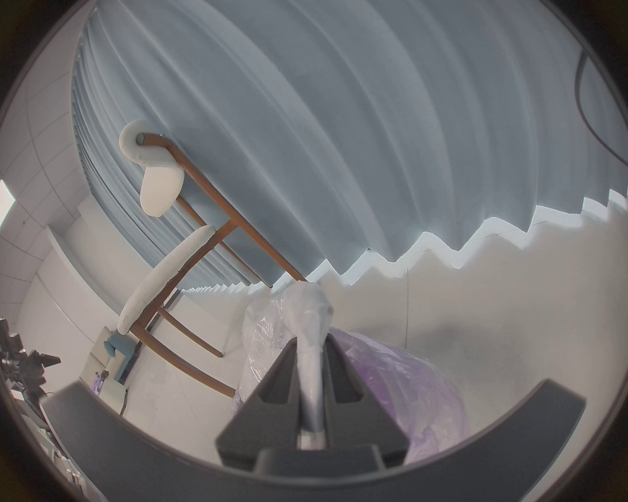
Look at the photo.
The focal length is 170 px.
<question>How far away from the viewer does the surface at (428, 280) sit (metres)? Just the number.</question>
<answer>0.398</answer>
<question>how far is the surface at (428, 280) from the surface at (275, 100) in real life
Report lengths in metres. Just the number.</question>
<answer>0.613</answer>
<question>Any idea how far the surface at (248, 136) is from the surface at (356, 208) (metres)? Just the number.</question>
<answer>0.334</answer>
